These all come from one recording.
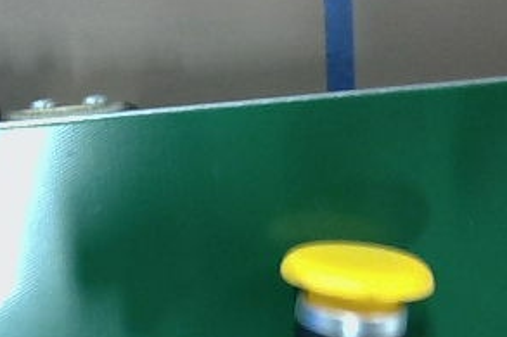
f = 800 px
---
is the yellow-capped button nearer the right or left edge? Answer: right
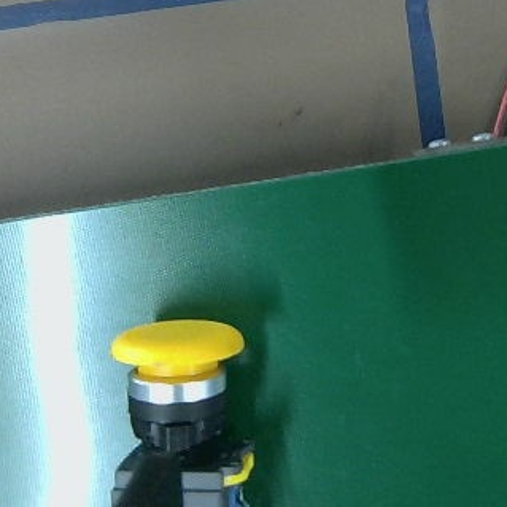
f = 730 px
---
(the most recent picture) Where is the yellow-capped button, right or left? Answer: left
